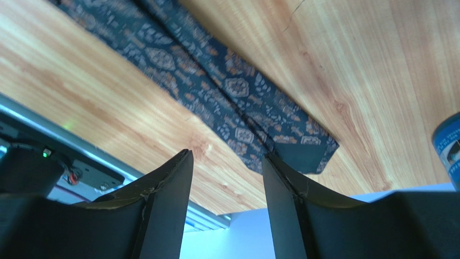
**Question:** What's the horizontal offset of the patterned fabric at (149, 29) from the tool tip in this view?
A) right by 46 millimeters B) left by 46 millimeters
**Answer:** B

**Question:** How far must you still advance to be level with the patterned fabric?
A) 34 millimeters B) 53 millimeters C) 22 millimeters D) 82 millimeters
**Answer:** B

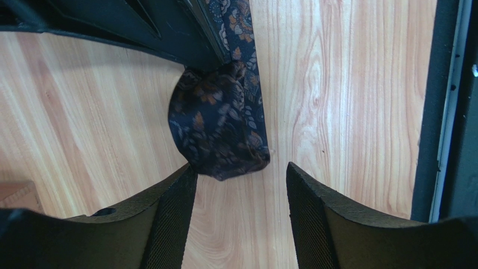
**Question:** What's the horizontal offset of the patterned fabric at (216, 109) from the tool tip in this view in millimetres?
**Answer:** left by 11 millimeters

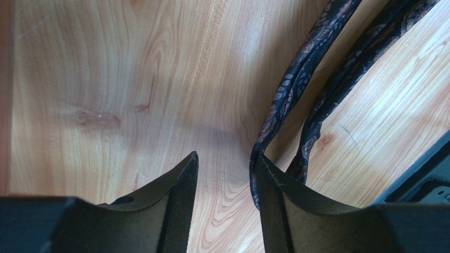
**Question:** What's the horizontal offset of the patterned fabric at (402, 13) from the tool tip in this view?
A) right by 97 millimeters B) left by 97 millimeters
**Answer:** A

